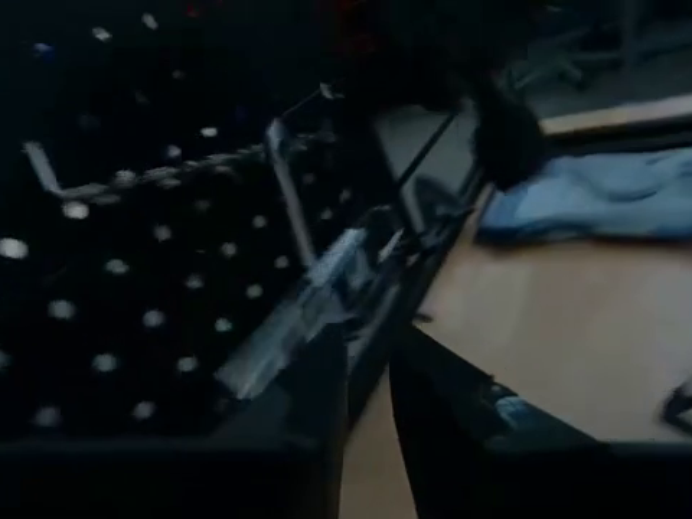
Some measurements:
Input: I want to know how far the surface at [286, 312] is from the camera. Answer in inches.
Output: Around 11.6 inches.
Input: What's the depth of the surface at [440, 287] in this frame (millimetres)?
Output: Around 434 millimetres.
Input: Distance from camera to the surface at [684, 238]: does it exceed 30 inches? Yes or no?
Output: No.
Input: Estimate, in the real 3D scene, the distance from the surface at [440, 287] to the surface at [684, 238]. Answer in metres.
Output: Around 0.193 metres.
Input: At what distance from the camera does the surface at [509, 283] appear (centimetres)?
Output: Around 40.9 centimetres.
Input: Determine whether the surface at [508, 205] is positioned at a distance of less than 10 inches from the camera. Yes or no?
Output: No.
